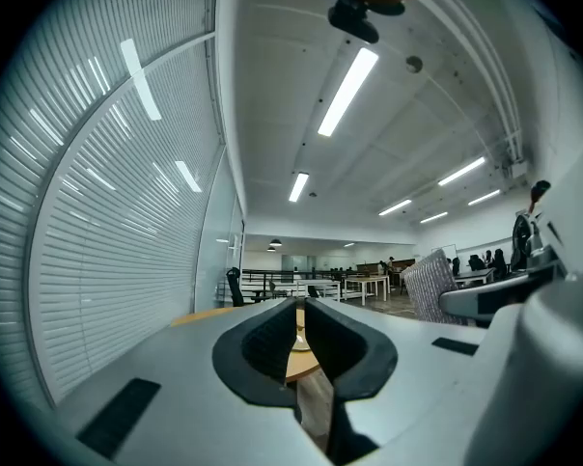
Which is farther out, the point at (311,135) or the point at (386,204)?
point at (386,204)
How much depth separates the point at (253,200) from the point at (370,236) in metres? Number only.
0.67
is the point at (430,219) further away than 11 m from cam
No.
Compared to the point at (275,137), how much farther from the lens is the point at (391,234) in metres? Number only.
2.66
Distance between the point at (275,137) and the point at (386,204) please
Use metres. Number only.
4.38
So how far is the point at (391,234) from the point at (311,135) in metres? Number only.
4.87
